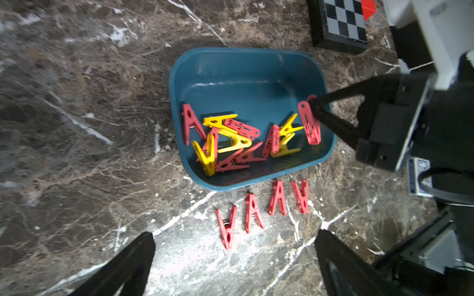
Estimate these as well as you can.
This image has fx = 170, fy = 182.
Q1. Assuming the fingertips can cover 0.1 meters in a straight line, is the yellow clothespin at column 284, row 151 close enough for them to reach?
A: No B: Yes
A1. A

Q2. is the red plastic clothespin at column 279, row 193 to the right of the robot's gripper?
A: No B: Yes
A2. B

